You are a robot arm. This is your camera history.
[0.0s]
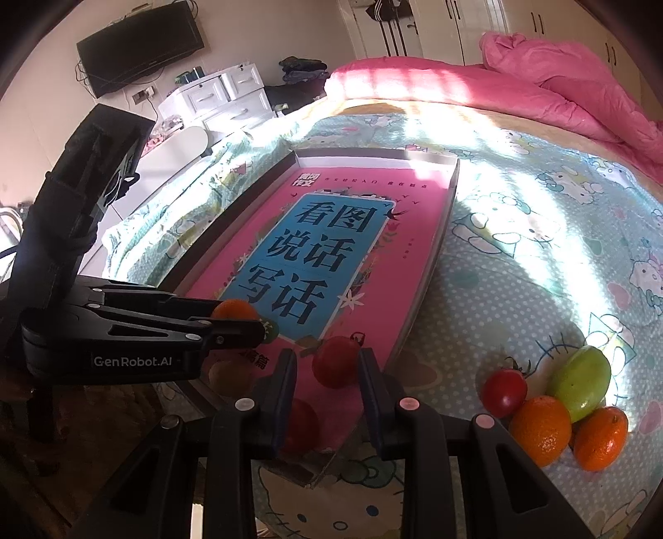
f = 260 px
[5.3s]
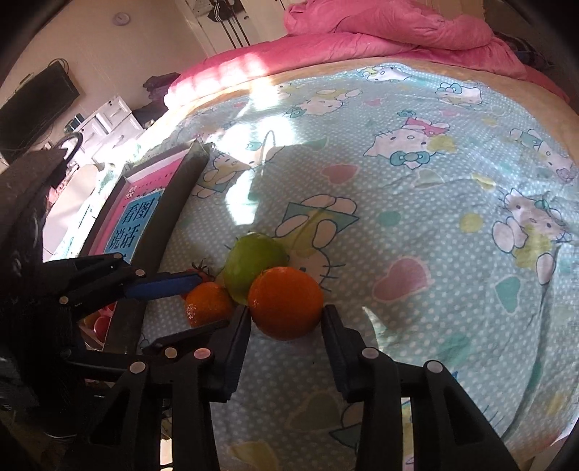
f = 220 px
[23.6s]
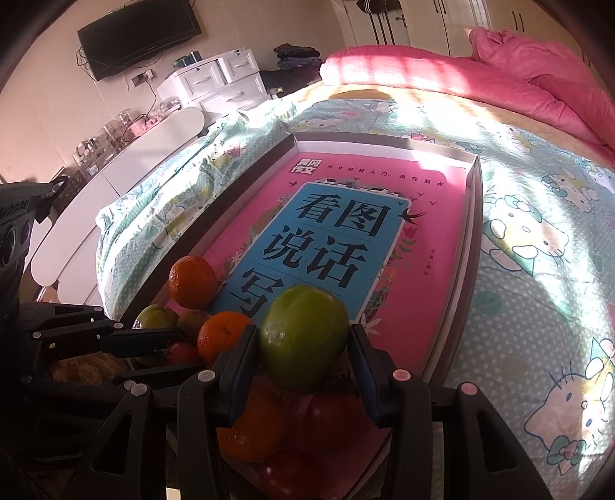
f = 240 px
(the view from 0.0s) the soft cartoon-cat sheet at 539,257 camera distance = 16 centimeters
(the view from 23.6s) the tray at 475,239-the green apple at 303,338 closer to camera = The green apple
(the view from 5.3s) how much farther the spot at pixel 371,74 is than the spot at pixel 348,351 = 23 centimeters
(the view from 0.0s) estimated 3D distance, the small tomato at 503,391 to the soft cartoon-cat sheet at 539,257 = 13 centimeters
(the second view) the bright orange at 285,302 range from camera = 11 centimeters
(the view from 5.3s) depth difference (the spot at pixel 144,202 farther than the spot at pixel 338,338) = 21 centimeters
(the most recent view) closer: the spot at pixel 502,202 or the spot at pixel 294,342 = The spot at pixel 294,342
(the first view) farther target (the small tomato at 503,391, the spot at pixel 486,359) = The spot at pixel 486,359
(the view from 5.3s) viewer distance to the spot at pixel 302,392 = 11 centimeters
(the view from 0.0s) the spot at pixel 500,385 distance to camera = 11 centimeters
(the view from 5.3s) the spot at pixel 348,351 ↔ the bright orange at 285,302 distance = 4 centimeters
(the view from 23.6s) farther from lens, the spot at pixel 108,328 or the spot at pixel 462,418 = The spot at pixel 108,328
